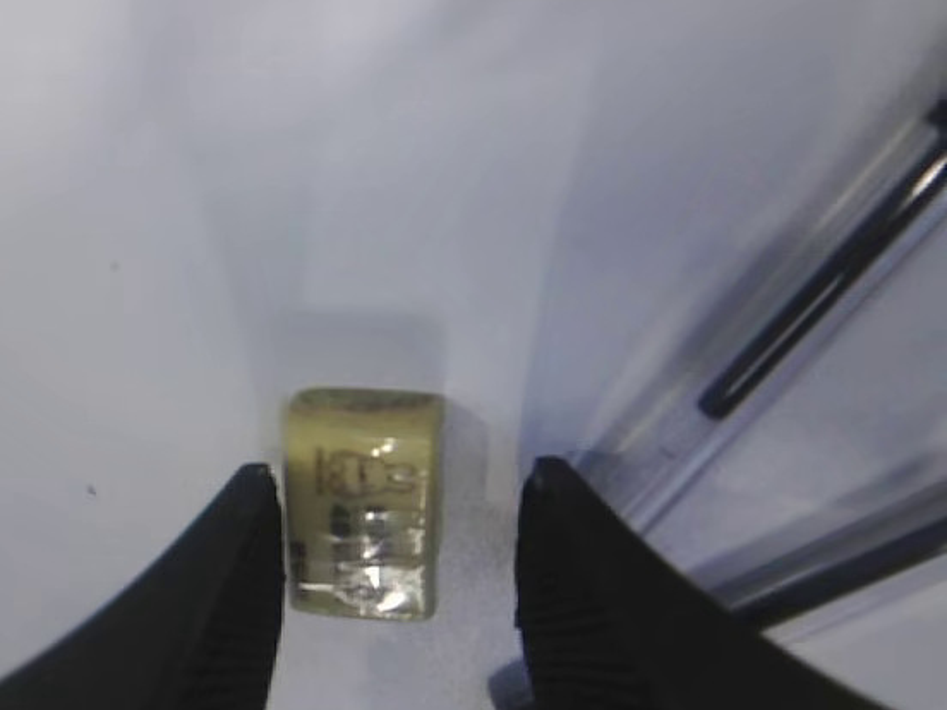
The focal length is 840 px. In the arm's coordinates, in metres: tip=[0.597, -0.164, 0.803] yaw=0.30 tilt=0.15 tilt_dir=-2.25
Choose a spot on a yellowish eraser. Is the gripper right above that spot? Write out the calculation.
Yellowish eraser: at (361, 501)
Spot straight below the gripper: (393, 485)
Error right in the image ~ -0.004 m
Error up in the image ~ 0.000 m
Image right, in the arm's axes = (cos(yaw), sin(yaw)) = (cos(0.30), sin(0.30)) = (0.955, 0.296)
Image up, in the arm's axes = (-sin(yaw), cos(yaw)) = (-0.296, 0.955)
Move = error right * image right + error up * image up = -0.004 * (0.955, 0.296) + 0.000 * (-0.296, 0.955) = (-0.004, -0.001) m
Target = tip + move = (0.597, -0.164) + (-0.004, -0.001) = (0.593, -0.165) m
Distance to move = sqrt((-0.004)**2 + (-0.001)**2) = 0.004 m
Lined up (within 0.02 m)? 0.004 < 0.02, so yes
